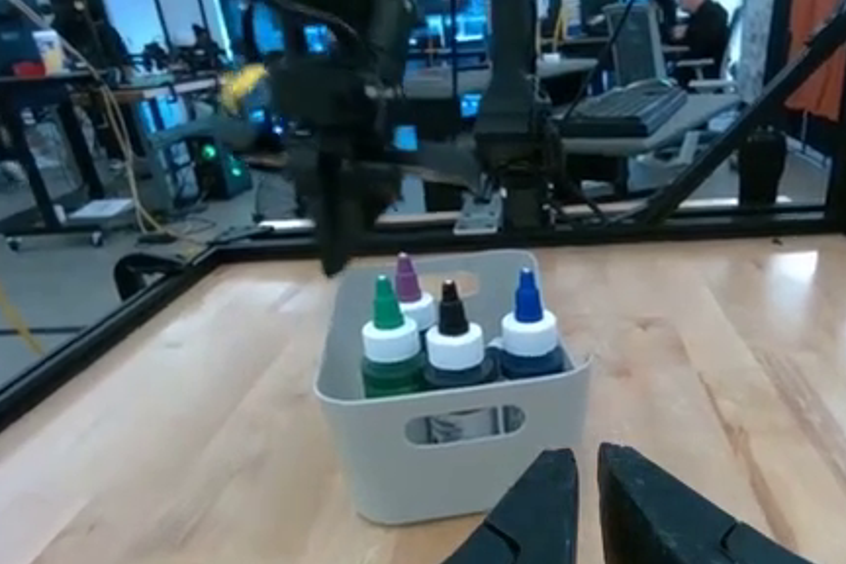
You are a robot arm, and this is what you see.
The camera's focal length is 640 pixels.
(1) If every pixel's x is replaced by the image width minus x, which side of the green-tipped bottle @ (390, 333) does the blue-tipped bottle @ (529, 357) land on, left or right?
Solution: left
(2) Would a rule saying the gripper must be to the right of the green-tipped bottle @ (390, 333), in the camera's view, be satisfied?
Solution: yes
